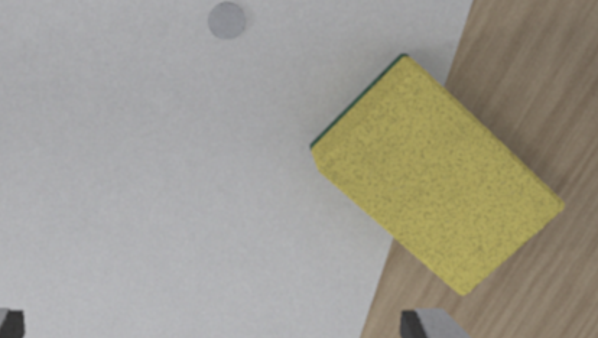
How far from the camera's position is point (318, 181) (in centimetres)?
38.9

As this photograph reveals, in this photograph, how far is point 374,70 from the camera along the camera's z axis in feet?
1.213

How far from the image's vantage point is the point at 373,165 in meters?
0.354

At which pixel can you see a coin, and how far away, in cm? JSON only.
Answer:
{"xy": [226, 20], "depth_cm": 34.9}

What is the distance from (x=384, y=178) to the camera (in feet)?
1.173

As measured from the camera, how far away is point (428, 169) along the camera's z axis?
35.8 centimetres

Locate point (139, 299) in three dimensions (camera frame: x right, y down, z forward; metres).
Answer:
(-0.088, 0.072, 0.404)

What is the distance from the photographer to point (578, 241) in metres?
0.420

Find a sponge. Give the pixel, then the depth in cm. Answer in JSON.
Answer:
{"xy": [434, 175], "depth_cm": 36.0}

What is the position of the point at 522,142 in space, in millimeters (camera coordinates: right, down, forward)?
(115, -15, 394)

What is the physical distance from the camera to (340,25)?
14.13 inches

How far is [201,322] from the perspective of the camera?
413mm
